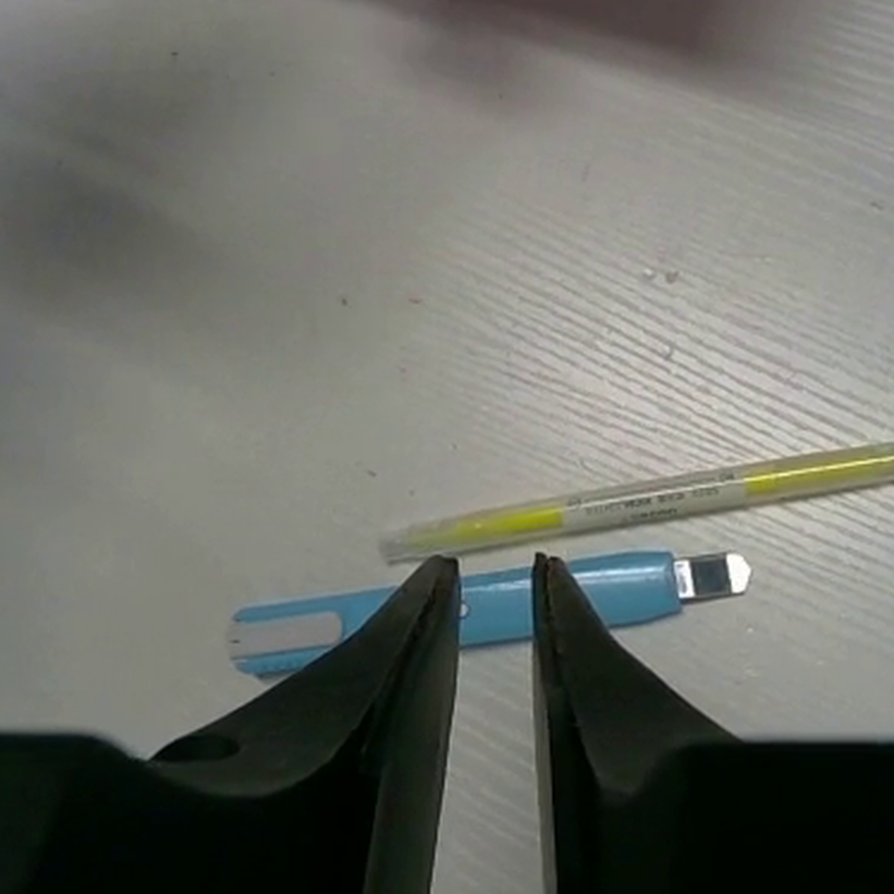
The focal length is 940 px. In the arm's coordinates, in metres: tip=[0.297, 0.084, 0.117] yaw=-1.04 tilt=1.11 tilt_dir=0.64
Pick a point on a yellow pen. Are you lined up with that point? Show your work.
Yellow pen: pixel (677, 500)
Going straight down, the gripper lands at: (596, 619)
Error right in the image: about 0.023 m
Error up in the image: about 0.031 m
Image right, in the arm's axes = (cos(yaw), sin(yaw)) = (cos(-1.04), sin(-1.04)) = (0.506, -0.862)
Image up, in the arm's axes = (-sin(yaw), cos(yaw)) = (0.862, 0.506)
Move = error right * image right + error up * image up = 0.023 * (0.506, -0.862) + 0.031 * (0.862, 0.506) = (0.038, -0.004) m
New position = tip + move = (0.297, 0.084) + (0.038, -0.004) = (0.335, 0.080) m
Length of the move = sqrt(0.038^2 + (-0.004)^2) = 0.038 m
Lined up (within 0.02 m)? 0.038 >= 0.02, so no
